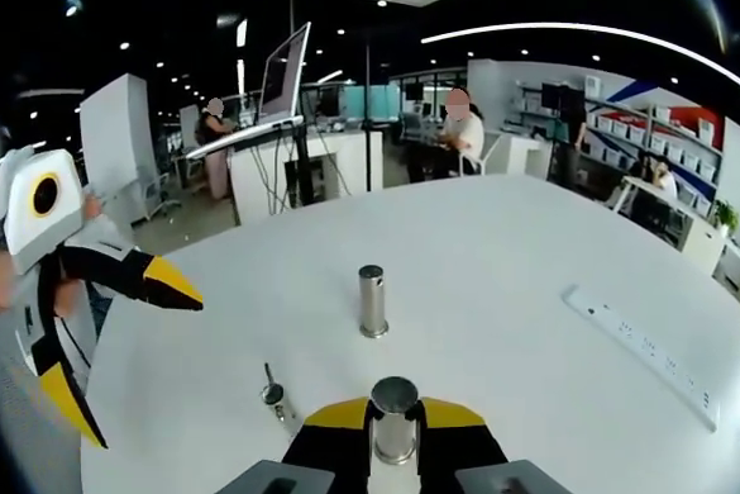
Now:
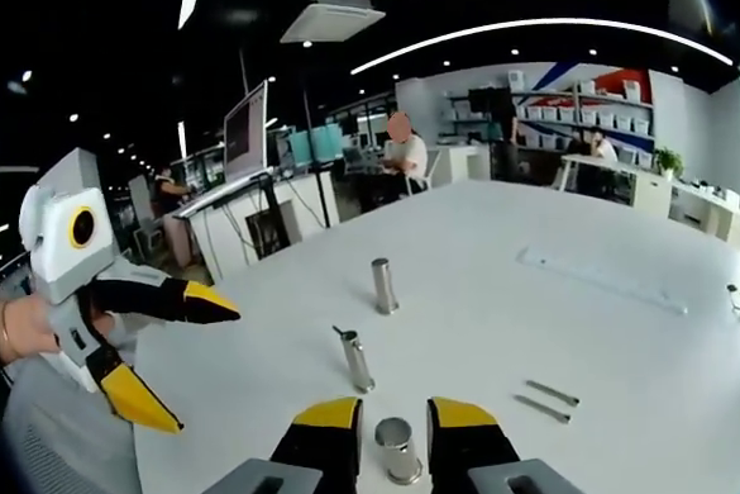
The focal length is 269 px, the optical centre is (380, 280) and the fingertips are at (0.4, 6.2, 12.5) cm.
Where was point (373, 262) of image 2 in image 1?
[363, 270]
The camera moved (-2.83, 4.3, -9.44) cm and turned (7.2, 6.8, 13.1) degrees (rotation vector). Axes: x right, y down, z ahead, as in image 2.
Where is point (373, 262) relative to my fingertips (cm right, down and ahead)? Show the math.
Match in image 1: (363, 270)
Lens distortion: small
Corrected for the turn = (363, 270) rotated by (-7.2, -6.8, -13.1) degrees = (333, 312)
Parallax in y = 312 − 262 = 50 px
Pixels from centre = 312 − 280 = 32 px
Depth = (focal length × move down − pixels from centre × move ahead) / parallax = (269 × 4.3 − 32 × (-9.44)) / 50 = (1156.7 − (-302.08)) / 50 = 1458.78 / 50 = 29.2 cm
Right of the camera = (x − centre x) × depth / focal length = (373 − 380) × 29.2 / 269 = -0.8 cm
Down from the camera = (y − centre y) × depth / focal length = (262 − 280) × 29.2 / 269 = -2.0 cm
From the fingertips = (right, down, depth) − fingertips = (-0.8, -2.0, 29.2) − (0.4, 6.2, 12.5) = (-1.2, -8.2, 16.7) cm
Is that point where the fingertips would close? no
